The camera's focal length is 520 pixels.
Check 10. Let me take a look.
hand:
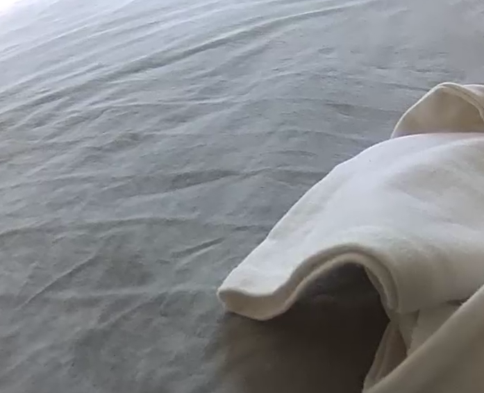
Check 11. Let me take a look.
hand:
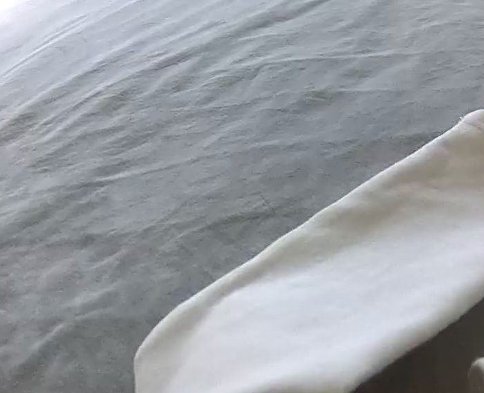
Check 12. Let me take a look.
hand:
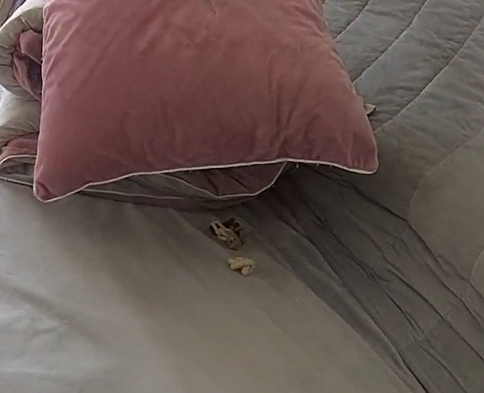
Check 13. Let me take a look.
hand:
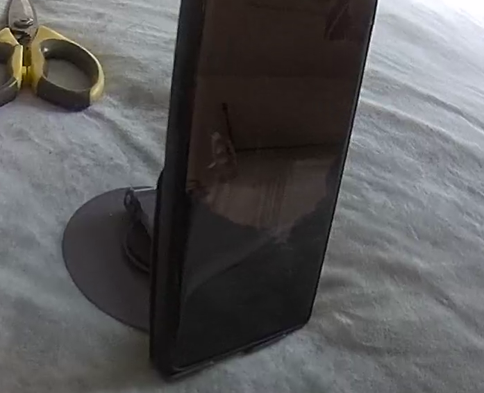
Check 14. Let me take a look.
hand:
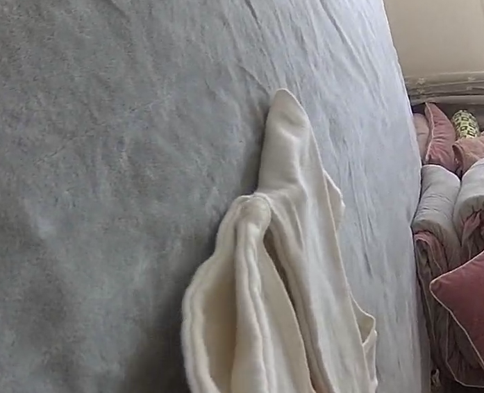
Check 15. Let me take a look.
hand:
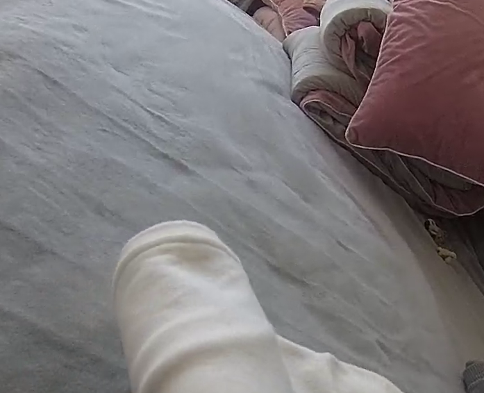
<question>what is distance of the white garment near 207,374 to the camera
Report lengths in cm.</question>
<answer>13.5cm</answer>
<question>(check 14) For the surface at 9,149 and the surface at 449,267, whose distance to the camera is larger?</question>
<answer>the surface at 449,267</answer>
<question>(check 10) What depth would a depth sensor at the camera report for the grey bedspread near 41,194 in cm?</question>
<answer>34.2cm</answer>
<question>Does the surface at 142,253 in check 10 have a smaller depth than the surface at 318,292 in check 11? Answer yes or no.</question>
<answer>no</answer>
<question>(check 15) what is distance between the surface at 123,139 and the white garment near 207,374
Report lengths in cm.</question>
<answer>28.6cm</answer>
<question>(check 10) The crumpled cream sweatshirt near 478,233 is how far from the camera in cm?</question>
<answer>16.7cm</answer>
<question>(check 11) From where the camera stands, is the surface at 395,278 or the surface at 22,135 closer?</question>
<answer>the surface at 395,278</answer>
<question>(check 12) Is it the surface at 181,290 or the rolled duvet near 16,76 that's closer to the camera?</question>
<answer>the surface at 181,290</answer>
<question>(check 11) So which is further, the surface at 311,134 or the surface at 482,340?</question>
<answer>the surface at 311,134</answer>
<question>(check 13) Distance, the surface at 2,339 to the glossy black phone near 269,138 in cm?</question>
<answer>11.5cm</answer>
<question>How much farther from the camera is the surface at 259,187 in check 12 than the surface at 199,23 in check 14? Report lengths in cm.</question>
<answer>58.1cm</answer>
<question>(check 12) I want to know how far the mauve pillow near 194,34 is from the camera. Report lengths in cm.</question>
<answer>57.4cm</answer>
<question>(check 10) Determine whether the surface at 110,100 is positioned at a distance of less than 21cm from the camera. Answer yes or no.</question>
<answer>no</answer>
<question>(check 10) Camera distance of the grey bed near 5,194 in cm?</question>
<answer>35.1cm</answer>
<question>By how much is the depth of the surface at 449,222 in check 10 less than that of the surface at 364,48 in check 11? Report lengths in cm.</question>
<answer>22.1cm</answer>
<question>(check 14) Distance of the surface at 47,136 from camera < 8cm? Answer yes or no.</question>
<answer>no</answer>
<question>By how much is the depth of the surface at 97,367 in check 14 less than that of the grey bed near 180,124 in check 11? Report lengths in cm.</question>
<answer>19.2cm</answer>
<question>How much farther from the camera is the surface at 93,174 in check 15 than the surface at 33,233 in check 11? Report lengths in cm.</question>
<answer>4.4cm</answer>
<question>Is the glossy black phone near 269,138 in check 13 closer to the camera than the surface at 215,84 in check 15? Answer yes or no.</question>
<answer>yes</answer>
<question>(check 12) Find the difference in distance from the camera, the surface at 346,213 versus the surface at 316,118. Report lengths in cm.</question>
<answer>21.6cm</answer>
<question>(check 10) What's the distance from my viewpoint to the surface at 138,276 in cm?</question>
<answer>26.4cm</answer>
